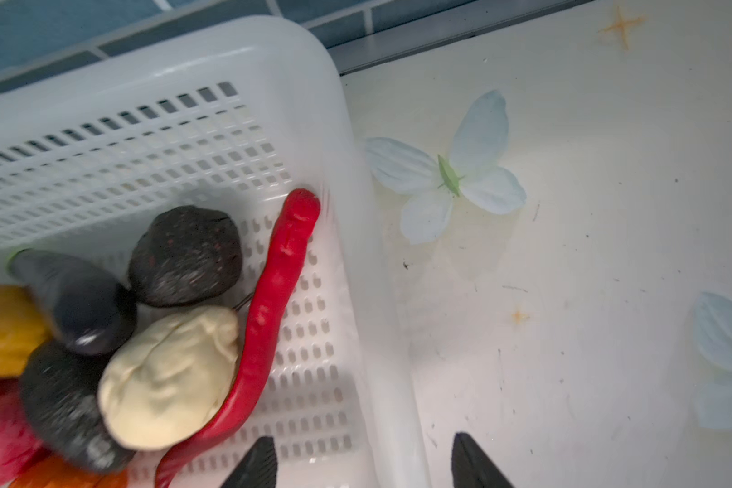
Which vertical direction in the image leads the gripper away from the white perforated plastic basket at <211, 119>?
Down.
Which way — left or right — should the gripper slide to line up with the white perforated plastic basket at <211, 119>?
Left.
Is the long red strip at <302, 208> within 30cm of the gripper's fingertips by straight-line distance? True or false?
True.
